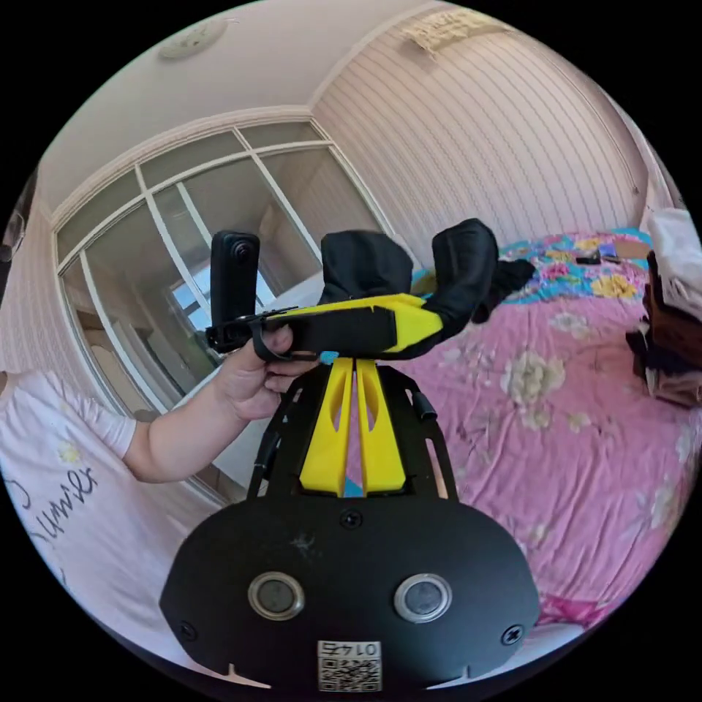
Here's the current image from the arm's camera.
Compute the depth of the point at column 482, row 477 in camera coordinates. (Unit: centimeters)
28.8 cm
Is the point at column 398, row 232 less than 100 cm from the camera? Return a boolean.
false
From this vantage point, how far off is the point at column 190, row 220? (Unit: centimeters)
96.5 cm
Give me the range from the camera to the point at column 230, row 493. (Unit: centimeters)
137.0 cm
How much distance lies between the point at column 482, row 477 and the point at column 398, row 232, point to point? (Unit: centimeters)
217.3 cm
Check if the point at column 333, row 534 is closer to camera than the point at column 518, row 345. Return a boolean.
true
